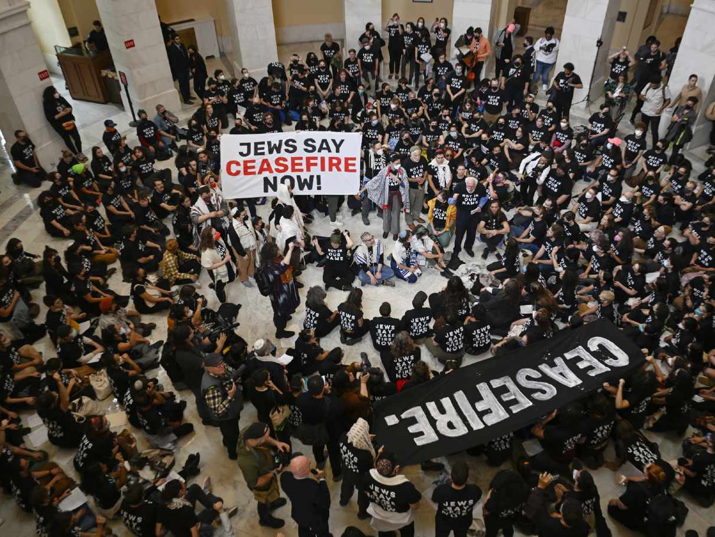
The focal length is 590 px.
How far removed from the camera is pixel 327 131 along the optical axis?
36.3 ft

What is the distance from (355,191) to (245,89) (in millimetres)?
5168

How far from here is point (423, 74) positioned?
1777 cm

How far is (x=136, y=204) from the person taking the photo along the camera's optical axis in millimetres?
10781

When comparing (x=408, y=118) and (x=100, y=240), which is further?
(x=408, y=118)

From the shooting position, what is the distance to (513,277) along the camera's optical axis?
30.5ft

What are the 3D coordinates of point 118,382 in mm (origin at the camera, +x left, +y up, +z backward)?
(2943, -1402, -7426)

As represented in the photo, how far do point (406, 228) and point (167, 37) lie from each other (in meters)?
9.67

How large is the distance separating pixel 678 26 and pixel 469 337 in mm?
19146

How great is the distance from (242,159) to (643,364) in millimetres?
7505

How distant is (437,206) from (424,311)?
116 inches

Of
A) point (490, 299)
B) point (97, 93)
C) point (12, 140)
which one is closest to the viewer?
point (490, 299)

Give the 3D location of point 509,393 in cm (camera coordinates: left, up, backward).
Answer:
(-176, -144, -676)

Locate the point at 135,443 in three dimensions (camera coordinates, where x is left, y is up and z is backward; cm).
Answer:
(266, -209, -720)

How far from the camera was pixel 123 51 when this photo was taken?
14.8m

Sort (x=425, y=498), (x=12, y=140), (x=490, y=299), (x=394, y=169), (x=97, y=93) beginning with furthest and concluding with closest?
(x=97, y=93)
(x=12, y=140)
(x=394, y=169)
(x=490, y=299)
(x=425, y=498)

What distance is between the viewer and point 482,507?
646cm

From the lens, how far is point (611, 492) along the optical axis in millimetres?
6973

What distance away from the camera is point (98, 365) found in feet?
27.9

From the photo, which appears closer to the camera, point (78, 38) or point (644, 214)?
point (644, 214)

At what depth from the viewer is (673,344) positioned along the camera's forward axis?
7.88 meters

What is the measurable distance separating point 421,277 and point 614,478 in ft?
15.1
